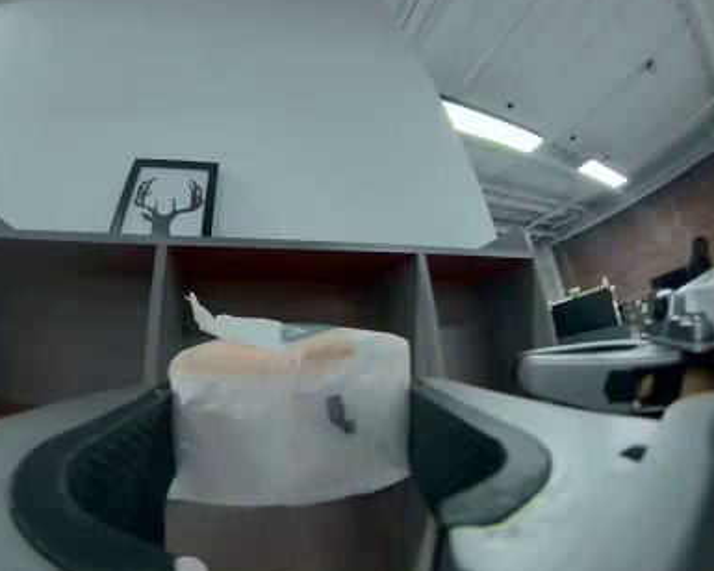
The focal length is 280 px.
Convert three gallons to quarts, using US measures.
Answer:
12 quarts
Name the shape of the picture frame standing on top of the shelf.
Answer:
Rectangular
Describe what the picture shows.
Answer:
A gripper holds a whitish plastic-wrapped package in front of a dark cubby shelf with a framed deer picture on top, in a room with ceiling lights and a brick wall.
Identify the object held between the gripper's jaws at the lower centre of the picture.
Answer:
A whitish plastic-wrapped package
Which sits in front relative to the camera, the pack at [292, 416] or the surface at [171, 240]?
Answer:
the pack at [292, 416]
